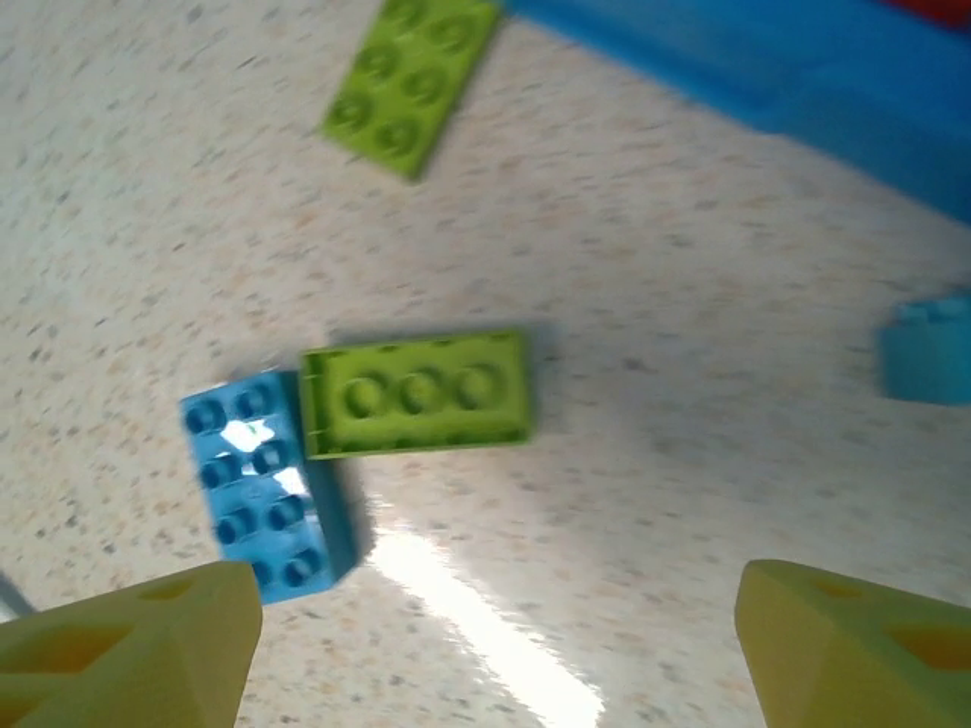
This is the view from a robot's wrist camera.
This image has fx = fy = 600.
After exchanging the two side halves of this picture, would the right half contain the light blue brick located at (266, 484)?
Yes

If you had to point to where the light blue brick located at (266, 484) is, would you point left or right of centre?
Left

